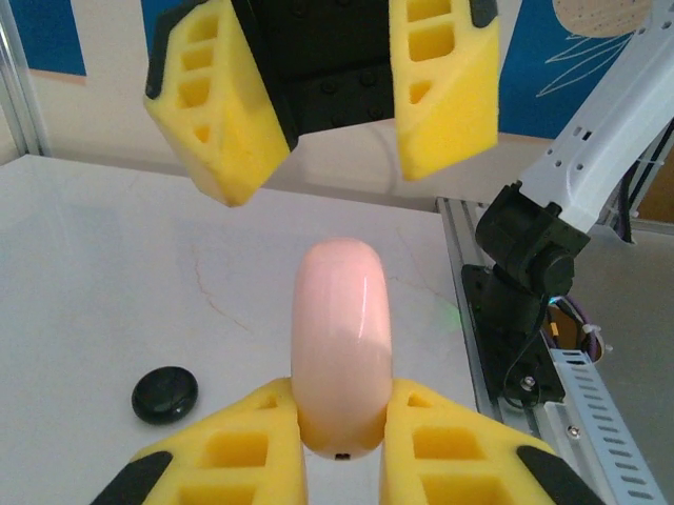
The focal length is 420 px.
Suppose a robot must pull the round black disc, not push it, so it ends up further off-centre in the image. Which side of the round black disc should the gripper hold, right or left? left
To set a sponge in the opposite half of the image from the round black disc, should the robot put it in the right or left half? right
